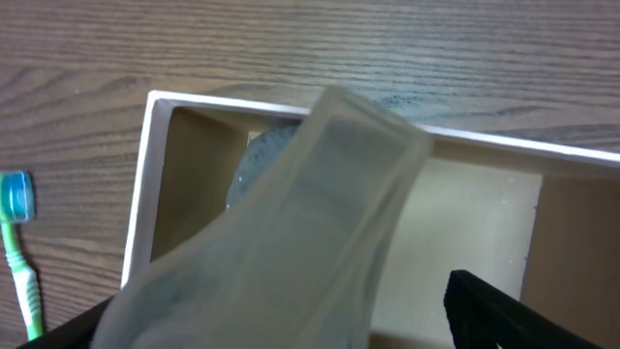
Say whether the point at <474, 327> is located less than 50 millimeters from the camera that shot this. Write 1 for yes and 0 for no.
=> 0
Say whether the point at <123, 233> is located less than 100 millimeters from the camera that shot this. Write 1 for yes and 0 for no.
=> 0
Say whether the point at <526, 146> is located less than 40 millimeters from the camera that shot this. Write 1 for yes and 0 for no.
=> 0
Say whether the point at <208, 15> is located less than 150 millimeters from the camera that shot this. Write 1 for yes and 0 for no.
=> 0
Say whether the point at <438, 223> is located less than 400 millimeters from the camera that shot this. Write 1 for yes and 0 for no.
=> 1
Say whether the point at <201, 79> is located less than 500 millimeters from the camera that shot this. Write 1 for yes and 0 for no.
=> 1
